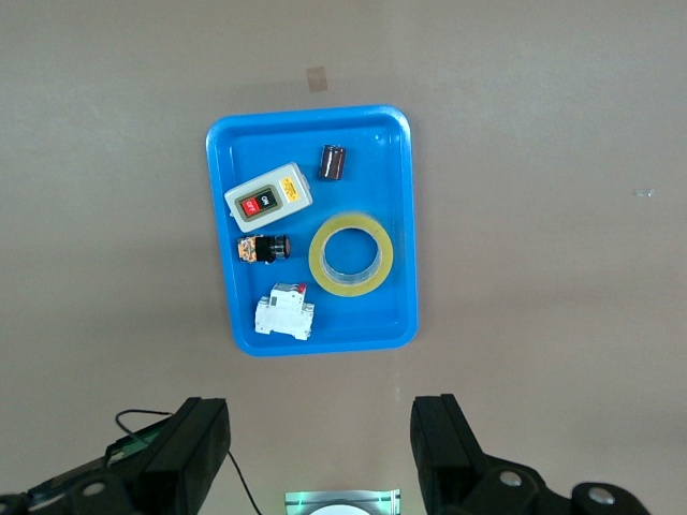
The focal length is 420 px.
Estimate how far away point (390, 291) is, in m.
0.608
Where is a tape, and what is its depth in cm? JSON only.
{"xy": [345, 284], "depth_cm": 55.7}
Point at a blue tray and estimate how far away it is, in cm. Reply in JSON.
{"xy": [249, 145], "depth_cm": 55.6}
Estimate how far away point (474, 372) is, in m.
0.642
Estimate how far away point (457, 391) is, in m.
0.649
